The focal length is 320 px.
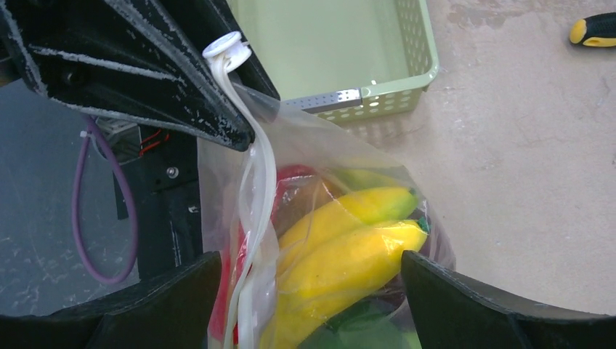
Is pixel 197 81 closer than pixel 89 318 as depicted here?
No

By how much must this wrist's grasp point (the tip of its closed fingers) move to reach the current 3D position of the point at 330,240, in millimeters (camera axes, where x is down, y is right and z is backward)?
(-6, 11, -6)

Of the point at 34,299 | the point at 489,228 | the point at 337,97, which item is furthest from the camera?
the point at 34,299

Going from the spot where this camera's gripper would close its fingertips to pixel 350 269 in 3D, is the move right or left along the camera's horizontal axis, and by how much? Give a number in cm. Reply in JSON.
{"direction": "right", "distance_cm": 1.9}

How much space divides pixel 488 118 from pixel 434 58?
10.7 cm

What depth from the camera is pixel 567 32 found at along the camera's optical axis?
1.044 feet

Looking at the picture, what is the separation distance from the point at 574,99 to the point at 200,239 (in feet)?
1.33

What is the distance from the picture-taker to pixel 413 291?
0.410ft

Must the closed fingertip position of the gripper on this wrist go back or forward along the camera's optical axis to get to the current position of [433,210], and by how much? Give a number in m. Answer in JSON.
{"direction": "forward", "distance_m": 0.153}

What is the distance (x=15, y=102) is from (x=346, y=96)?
484 mm

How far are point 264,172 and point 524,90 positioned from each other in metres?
0.31

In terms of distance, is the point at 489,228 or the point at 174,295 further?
the point at 489,228

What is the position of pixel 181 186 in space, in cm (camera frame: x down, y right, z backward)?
(0.9, -15.2, -36.1)

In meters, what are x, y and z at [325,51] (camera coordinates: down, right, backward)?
(-0.148, 0.013, -0.368)

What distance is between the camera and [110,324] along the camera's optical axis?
0.07 m

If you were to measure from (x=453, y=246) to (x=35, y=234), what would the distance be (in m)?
0.48

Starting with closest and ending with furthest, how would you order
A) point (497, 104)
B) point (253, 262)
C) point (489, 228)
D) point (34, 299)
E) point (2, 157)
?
point (253, 262), point (489, 228), point (497, 104), point (34, 299), point (2, 157)

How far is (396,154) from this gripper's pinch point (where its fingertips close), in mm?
209

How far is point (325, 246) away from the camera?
0.15 m

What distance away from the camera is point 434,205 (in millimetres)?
308

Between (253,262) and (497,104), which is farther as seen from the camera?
(497,104)

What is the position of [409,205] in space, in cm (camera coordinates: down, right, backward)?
(1.4, 5.1, -16.7)

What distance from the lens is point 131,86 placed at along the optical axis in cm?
12.1

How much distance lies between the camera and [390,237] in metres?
0.15

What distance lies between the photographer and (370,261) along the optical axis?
5.68 inches

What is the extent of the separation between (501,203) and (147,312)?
308 millimetres

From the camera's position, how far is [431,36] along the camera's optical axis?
25.7 centimetres
